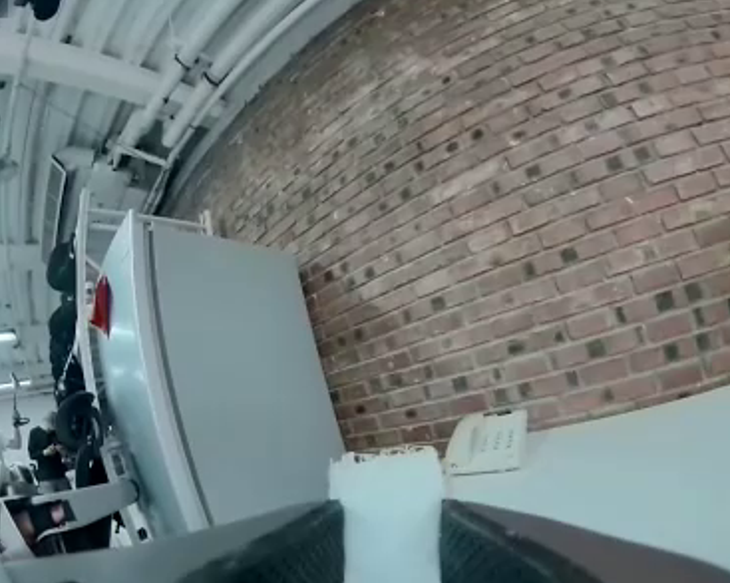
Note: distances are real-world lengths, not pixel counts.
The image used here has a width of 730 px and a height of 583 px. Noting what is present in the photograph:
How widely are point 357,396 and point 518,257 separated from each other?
25.46 inches

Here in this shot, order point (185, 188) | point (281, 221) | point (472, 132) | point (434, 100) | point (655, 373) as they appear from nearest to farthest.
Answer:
point (655, 373) < point (472, 132) < point (434, 100) < point (281, 221) < point (185, 188)

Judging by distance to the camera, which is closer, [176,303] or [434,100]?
[176,303]

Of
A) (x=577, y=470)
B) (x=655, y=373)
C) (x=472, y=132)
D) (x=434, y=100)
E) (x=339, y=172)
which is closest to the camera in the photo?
(x=577, y=470)

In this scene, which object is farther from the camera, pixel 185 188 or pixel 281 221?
pixel 185 188

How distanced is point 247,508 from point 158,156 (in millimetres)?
1909

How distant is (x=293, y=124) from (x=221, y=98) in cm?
75.9

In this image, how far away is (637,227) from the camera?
0.546 meters

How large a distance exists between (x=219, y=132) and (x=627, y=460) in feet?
7.092

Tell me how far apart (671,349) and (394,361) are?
72.8 centimetres

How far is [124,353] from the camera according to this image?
0.607 m

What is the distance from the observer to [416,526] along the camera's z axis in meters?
0.087

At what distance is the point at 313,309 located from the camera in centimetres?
108.5

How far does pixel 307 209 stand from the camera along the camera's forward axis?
113.9 cm

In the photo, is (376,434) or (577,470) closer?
(577,470)

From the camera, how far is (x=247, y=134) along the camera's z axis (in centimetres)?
144.3

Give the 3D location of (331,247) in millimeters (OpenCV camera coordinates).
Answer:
(-117, -152, 1056)

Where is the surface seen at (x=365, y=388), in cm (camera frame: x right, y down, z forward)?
(-0.3, 31.2, 93.2)

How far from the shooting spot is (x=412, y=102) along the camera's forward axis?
91.8 cm

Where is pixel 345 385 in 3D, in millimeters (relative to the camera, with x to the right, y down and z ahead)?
(-71, 313, 980)

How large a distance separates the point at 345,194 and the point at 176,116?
124.9 cm

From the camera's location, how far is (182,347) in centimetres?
61.7

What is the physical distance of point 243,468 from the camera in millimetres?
597
